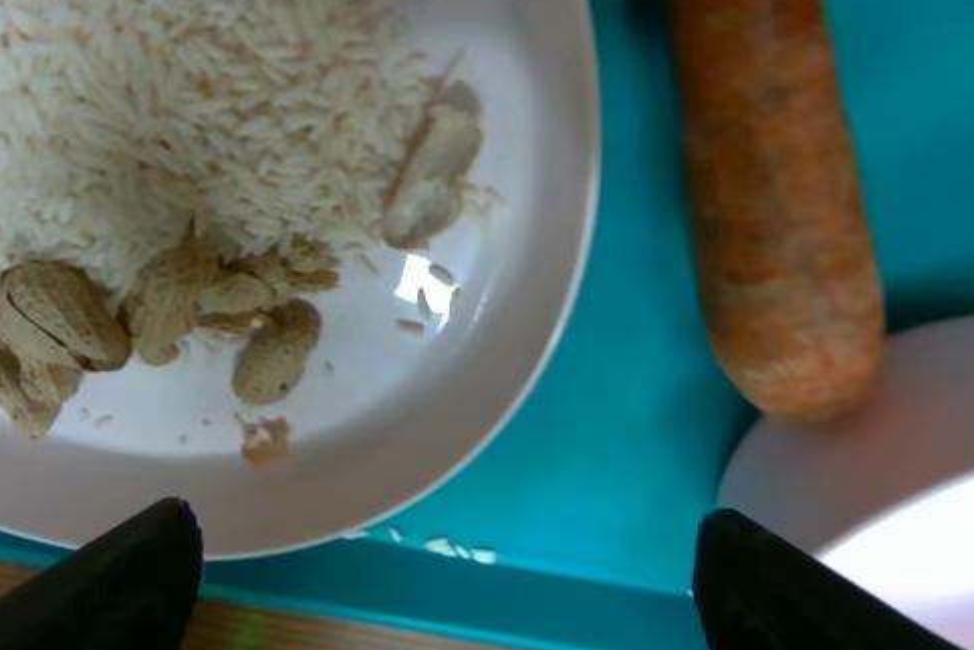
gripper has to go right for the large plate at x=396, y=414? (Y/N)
N
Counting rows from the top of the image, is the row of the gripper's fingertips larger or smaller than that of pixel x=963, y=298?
larger
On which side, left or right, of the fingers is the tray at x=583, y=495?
right
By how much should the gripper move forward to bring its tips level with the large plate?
about 0.050 m
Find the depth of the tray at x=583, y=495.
about 0.166 m
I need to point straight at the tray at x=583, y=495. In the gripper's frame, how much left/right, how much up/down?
right 0.035 m, down 0.045 m
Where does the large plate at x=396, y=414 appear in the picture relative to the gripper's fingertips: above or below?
above
